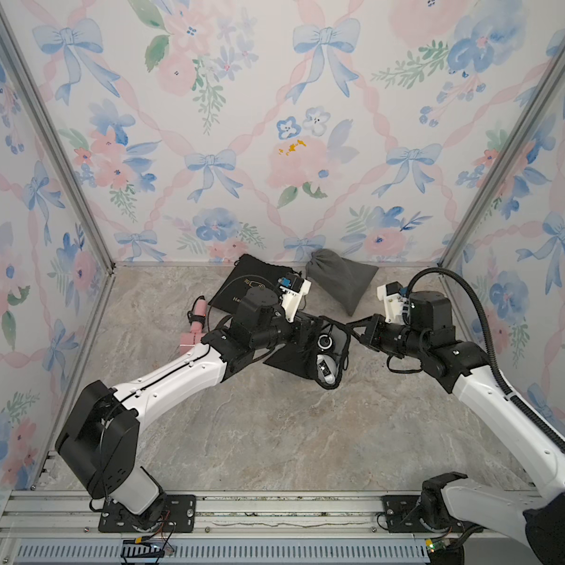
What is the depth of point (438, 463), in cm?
82.9
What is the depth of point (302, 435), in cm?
86.7
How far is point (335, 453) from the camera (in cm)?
84.2
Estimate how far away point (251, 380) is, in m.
0.960
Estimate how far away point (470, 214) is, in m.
1.082
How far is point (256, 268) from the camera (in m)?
1.203
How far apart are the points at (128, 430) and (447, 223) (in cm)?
112.5
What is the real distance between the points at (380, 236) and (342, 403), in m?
0.584
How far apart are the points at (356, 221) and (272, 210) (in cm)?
27.4
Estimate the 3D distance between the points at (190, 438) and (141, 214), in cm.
68.6
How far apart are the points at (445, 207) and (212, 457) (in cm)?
98.7
